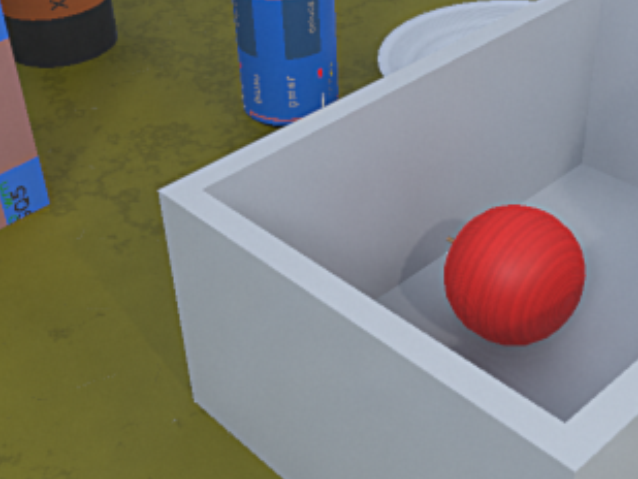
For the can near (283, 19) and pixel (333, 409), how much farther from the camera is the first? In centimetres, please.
About 24.6 centimetres
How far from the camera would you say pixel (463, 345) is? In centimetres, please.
About 48.9 centimetres
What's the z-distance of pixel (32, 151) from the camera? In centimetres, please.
About 58.3 centimetres
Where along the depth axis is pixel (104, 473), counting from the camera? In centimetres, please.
About 43.9 centimetres
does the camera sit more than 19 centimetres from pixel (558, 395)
Yes
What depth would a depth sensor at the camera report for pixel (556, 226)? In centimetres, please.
About 45.9 centimetres
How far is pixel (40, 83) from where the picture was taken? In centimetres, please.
About 73.9 centimetres
